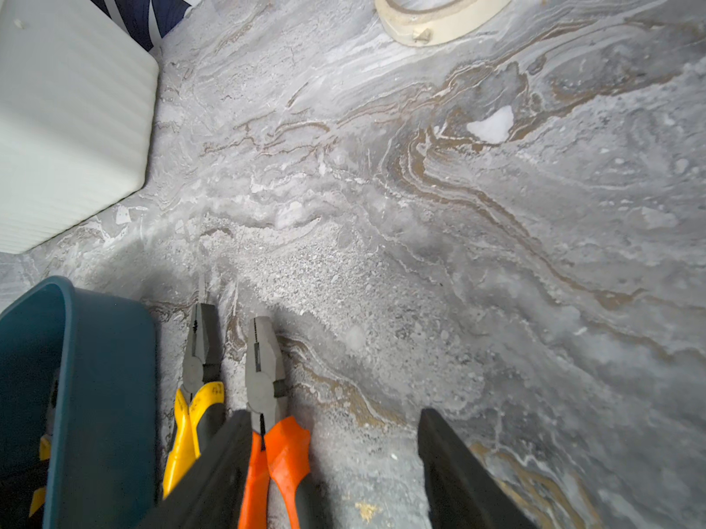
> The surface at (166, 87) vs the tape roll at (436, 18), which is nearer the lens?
The tape roll at (436, 18)
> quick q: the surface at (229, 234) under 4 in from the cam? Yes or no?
No
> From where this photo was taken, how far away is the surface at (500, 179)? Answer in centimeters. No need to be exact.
15 cm
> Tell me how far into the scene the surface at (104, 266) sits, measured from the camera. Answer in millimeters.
305 mm
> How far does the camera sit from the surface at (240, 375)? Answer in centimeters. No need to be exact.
19 cm
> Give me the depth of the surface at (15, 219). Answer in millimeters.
311 mm
